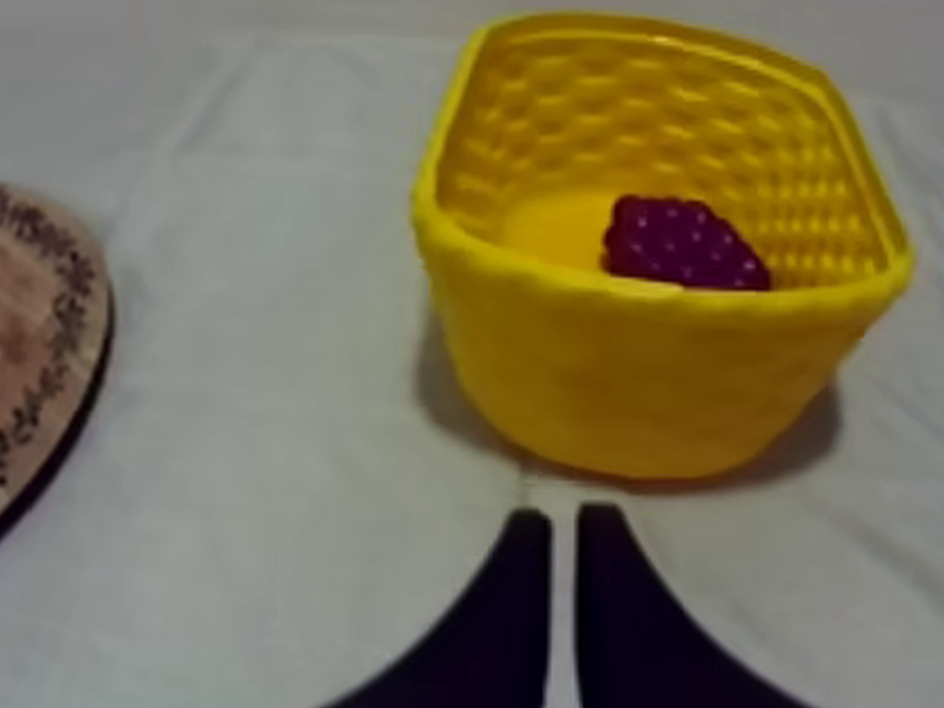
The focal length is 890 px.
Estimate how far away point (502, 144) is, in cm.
43.1
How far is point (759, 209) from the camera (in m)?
0.451
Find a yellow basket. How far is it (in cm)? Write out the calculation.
Position in the image: (629, 382)
Edges: (414, 193), (883, 310)
Size in pixels = √((883 - 414)² + (310 - 193)²) = 483 px
True size ≈ 16.1 cm
Distance = focal length × true size / size in pixels = 890 × 16.1 / 483 = 29.7 cm
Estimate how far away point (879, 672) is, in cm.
29.2
